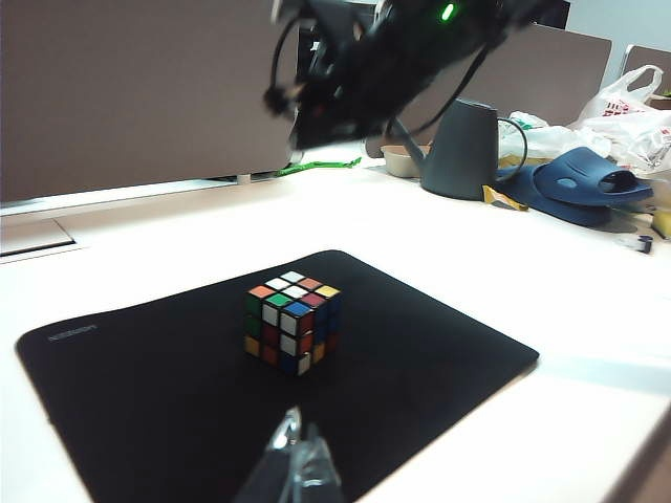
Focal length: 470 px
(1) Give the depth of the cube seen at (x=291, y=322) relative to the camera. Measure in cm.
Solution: around 36.6 centimeters
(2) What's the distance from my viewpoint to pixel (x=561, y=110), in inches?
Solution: around 52.0 inches
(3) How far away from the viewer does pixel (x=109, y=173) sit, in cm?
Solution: around 69.4 centimeters
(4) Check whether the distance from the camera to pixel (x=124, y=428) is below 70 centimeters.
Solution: yes
